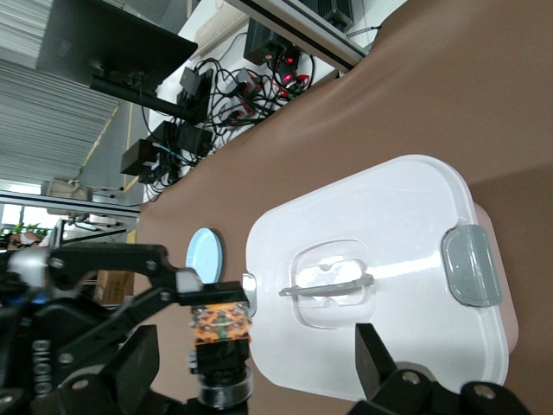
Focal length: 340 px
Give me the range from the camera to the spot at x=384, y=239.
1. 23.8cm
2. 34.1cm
2. 34.1cm
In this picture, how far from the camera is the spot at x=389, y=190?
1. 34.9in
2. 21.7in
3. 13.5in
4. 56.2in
3. 13.5in
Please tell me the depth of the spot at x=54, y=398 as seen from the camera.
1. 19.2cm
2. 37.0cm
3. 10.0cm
3. 10.0cm
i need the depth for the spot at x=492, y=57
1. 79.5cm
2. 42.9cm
2. 42.9cm
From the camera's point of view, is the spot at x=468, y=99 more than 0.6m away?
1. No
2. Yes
1. No
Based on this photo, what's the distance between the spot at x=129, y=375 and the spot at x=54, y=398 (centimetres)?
2.4cm
